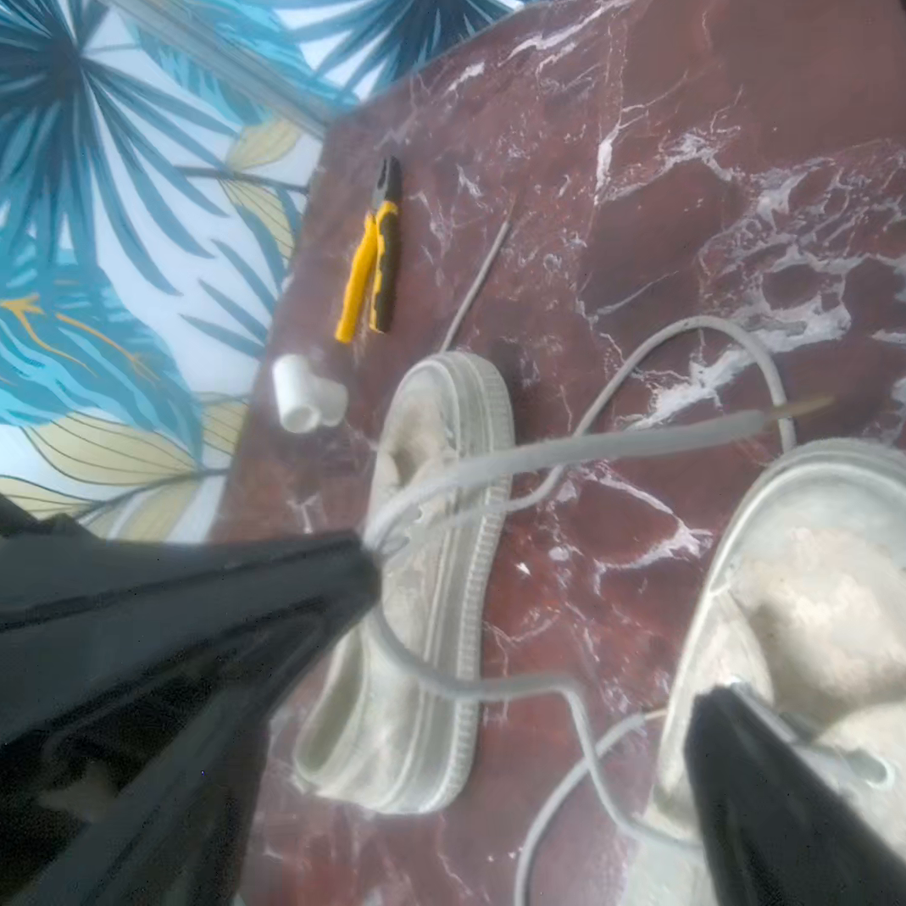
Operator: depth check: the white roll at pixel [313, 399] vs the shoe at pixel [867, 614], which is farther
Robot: The white roll.
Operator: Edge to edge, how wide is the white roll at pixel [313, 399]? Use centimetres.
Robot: 5.6 cm.
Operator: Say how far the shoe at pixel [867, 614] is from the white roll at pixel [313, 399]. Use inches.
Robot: 16.2 in.
